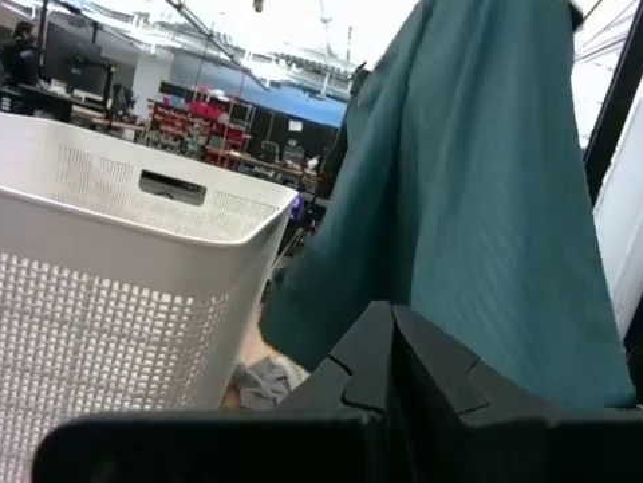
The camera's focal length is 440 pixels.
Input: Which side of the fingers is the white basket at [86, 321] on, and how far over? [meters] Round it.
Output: Left 0.09m.
